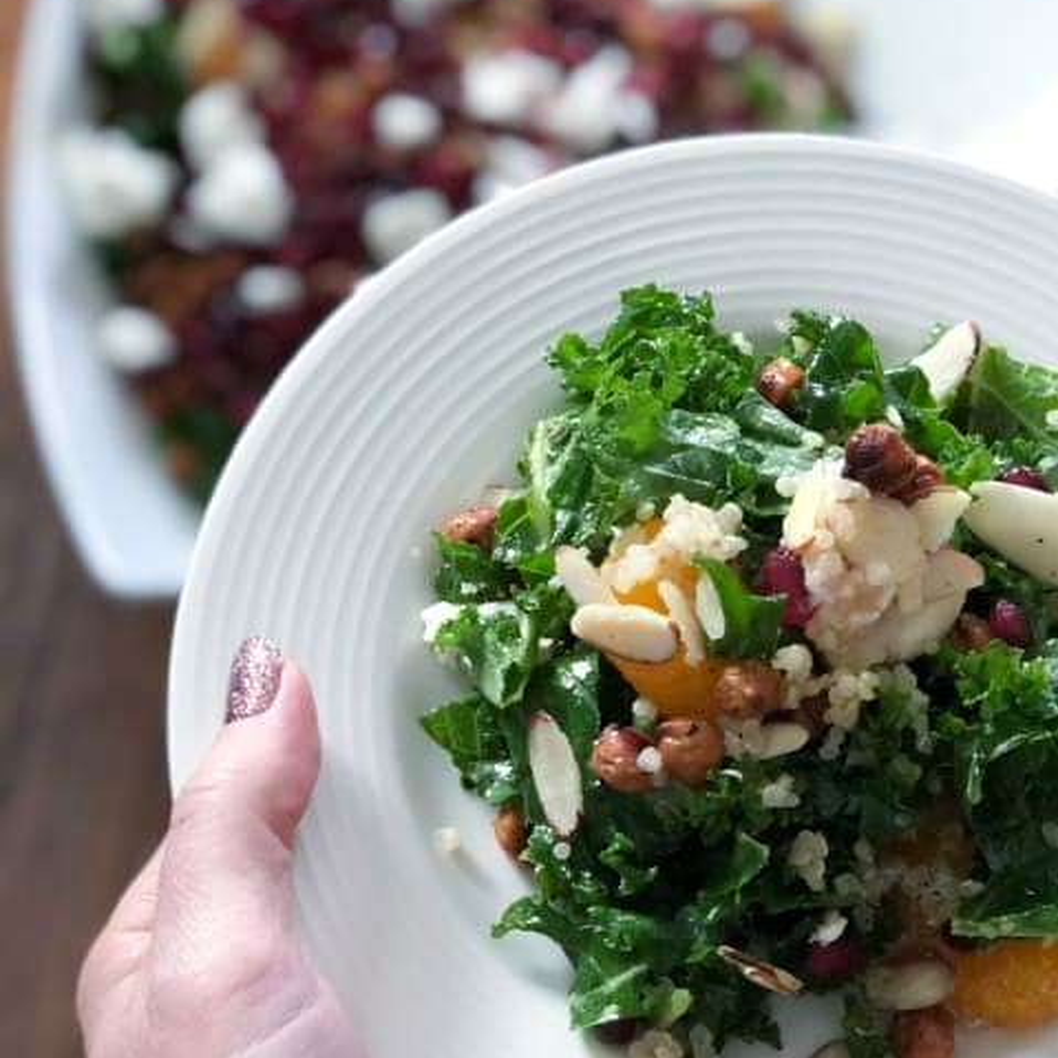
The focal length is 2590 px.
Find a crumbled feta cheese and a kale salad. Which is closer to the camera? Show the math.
Crumbled feta cheese: pixel (113, 182), depth ≈ 57.6 cm
Kale salad: pixel (820, 685), depth ≈ 39.4 cm
Depths: 39.4 < 57.6
Answer: kale salad
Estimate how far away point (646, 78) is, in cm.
58.8
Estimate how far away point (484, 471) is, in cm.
42.6
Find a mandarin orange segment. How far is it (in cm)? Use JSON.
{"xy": [1030, 979], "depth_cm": 40.4}
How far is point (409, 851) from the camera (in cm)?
40.7
